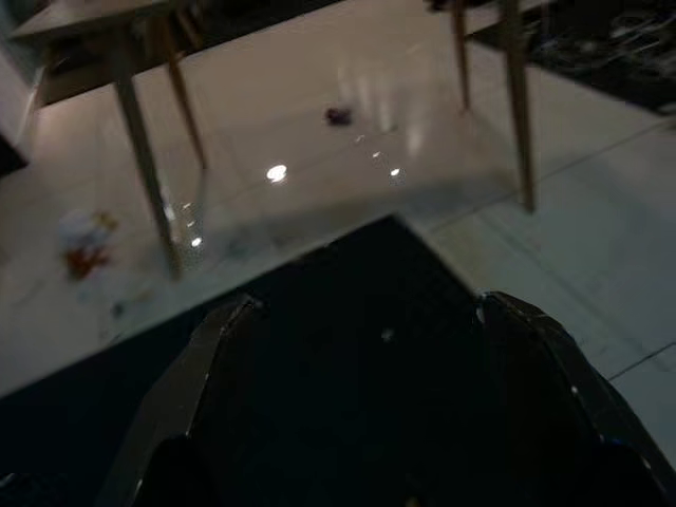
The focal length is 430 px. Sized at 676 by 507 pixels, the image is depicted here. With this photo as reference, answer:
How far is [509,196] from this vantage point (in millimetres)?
1179

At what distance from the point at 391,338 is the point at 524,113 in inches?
23.54

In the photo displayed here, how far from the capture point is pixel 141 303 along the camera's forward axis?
3.758ft

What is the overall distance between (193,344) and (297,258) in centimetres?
107.6

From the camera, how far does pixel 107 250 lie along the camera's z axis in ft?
4.33

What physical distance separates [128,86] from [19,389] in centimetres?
75.4

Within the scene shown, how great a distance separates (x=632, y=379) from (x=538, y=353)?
3.067ft

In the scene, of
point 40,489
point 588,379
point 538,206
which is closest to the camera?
point 588,379

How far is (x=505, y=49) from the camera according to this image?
3.089ft

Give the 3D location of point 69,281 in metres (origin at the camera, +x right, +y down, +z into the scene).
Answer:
(-0.799, 0.084, 1.255)

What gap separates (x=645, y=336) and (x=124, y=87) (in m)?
1.21

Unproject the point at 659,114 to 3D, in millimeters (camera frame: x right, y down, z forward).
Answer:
(955, -415, 1284)

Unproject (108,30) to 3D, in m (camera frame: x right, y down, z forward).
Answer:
(-0.470, -0.449, 0.861)

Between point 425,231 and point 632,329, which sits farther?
point 425,231

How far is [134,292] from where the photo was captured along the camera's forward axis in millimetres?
1178

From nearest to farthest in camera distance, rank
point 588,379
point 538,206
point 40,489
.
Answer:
point 588,379 < point 40,489 < point 538,206

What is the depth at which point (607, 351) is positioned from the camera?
85.8 cm

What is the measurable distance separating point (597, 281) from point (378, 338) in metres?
0.51

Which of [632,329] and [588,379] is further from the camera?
[632,329]

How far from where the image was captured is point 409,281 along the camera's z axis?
3.397ft

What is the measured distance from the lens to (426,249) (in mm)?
1099

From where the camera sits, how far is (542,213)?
43.87 inches

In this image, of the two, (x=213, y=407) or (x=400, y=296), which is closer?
(x=213, y=407)
